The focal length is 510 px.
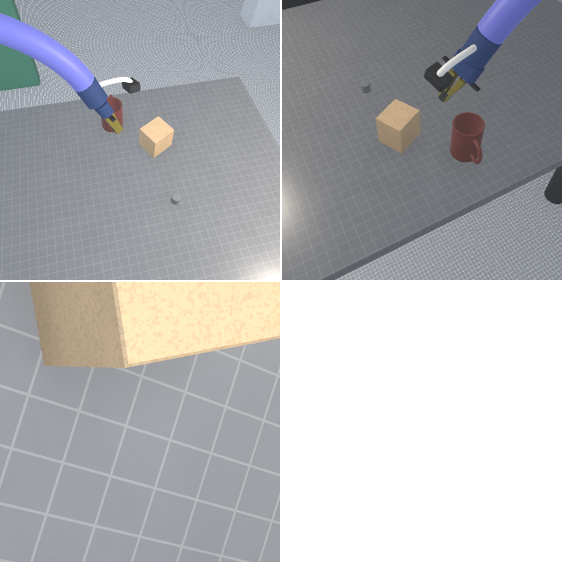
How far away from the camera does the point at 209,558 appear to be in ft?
0.812

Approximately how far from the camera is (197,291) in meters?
0.134

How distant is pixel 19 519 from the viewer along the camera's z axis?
206 millimetres

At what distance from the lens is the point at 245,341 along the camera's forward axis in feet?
0.466

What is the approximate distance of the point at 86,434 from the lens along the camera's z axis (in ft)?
0.704

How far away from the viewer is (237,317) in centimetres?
14.0

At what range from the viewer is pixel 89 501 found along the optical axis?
0.219 m

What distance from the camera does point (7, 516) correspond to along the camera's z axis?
0.670 ft

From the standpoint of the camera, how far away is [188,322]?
0.134 metres
